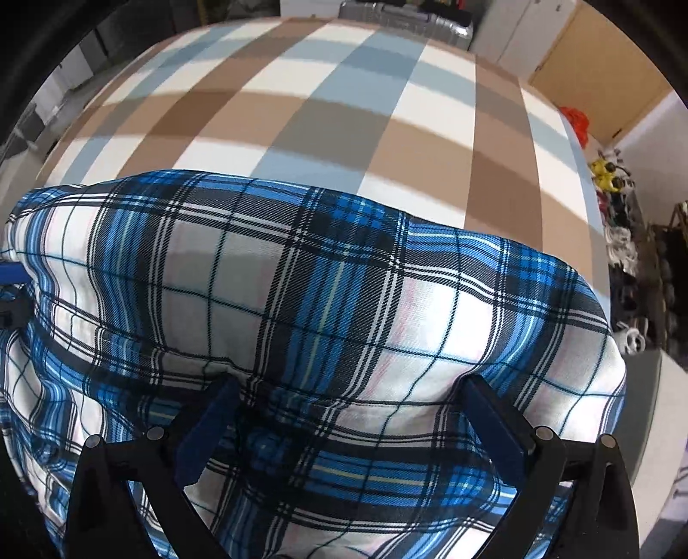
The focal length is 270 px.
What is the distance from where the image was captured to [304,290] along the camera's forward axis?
0.286ft

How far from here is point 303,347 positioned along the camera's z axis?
0.093 meters

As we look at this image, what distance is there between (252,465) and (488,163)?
0.781ft

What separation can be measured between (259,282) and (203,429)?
0.054 meters

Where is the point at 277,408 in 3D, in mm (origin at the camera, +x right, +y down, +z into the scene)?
(-32, 48, 104)

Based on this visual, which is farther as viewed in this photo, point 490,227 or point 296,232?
point 490,227

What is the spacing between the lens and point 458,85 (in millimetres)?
184

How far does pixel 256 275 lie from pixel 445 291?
65 mm

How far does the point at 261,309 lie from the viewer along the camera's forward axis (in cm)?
8.8

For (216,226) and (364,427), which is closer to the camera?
(216,226)

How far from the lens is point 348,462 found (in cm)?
9.7

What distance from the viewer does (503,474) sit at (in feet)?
0.204

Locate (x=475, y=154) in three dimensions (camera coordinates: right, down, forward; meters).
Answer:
(0.092, -0.107, 0.162)

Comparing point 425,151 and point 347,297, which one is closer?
point 347,297

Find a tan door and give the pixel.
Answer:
(602, 76)

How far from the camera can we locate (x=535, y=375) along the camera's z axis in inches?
3.71

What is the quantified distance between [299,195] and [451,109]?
184 mm

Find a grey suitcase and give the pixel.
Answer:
[403,17]

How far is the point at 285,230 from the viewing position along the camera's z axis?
0.277ft
